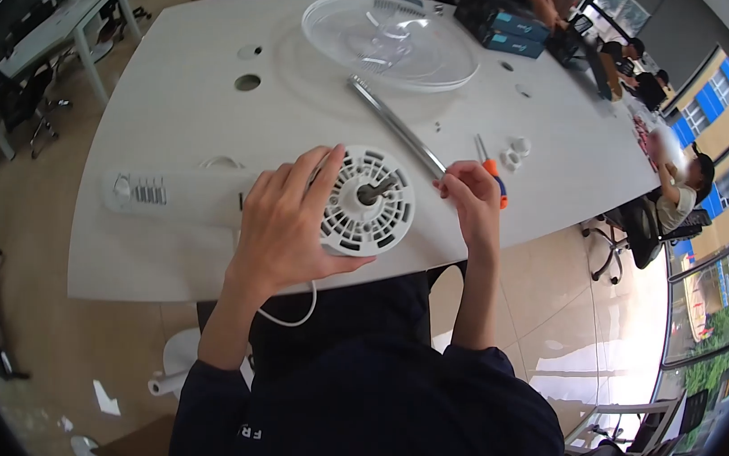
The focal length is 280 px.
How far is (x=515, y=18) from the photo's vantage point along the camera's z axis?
62.6cm

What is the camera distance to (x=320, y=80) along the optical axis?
20.26 inches

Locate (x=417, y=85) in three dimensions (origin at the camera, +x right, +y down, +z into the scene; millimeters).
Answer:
(118, -313, 546)

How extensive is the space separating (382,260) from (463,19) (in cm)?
86.2

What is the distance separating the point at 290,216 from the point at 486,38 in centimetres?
89.2

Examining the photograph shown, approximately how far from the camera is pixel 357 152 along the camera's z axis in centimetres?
28.9

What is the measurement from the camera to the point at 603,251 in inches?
51.62

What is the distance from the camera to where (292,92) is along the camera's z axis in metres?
0.491

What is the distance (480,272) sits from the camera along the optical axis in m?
0.387

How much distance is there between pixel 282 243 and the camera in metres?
0.243

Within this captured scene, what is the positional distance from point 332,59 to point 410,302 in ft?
1.821

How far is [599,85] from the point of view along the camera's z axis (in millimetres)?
736

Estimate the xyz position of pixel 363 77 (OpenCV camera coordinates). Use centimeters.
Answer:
(-0.2, -32.1, 53.1)

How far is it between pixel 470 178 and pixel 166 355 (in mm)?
1132

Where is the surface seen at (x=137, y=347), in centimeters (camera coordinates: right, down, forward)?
(-105.9, 61.0, 88.5)

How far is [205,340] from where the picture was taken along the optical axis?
0.311 meters

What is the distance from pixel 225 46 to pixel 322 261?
2.048 ft
